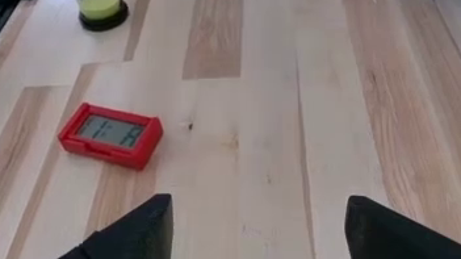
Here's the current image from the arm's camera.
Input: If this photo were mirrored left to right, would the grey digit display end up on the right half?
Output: Yes.
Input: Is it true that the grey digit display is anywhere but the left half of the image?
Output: No.
